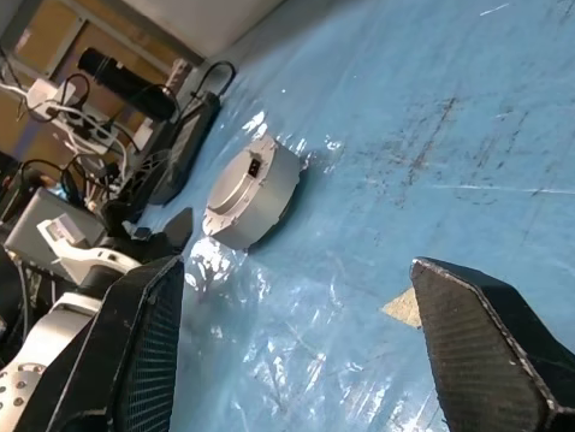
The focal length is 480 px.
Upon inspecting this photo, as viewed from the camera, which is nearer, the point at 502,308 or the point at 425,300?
the point at 502,308

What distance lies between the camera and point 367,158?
303 mm

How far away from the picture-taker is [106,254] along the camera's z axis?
0.357 meters

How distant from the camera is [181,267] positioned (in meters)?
0.098

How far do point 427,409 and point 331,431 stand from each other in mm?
49

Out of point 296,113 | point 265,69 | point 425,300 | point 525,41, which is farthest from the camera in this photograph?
point 265,69

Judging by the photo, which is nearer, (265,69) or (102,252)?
(102,252)

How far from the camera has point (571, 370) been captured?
67 millimetres

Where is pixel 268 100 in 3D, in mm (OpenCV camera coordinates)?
(-21, -130, 541)

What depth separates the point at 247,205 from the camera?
0.328m

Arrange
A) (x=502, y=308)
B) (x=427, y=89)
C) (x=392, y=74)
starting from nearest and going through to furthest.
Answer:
1. (x=502, y=308)
2. (x=427, y=89)
3. (x=392, y=74)

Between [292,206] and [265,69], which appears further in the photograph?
[265,69]

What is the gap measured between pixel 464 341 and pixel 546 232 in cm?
11.6

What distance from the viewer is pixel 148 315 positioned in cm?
7.3

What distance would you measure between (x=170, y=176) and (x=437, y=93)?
0.470 meters

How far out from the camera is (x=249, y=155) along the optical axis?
349mm

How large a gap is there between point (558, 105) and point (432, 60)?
4.36 inches

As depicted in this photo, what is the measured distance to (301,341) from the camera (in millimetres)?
258

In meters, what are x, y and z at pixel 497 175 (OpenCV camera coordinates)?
(0.090, -0.017, 0.213)

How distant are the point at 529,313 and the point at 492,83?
0.199 meters

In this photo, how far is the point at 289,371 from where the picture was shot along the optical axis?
0.826 feet

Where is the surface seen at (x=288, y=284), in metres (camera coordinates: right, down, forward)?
(0.000, 0.043, 0.299)

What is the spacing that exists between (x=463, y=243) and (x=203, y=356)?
20.7 centimetres
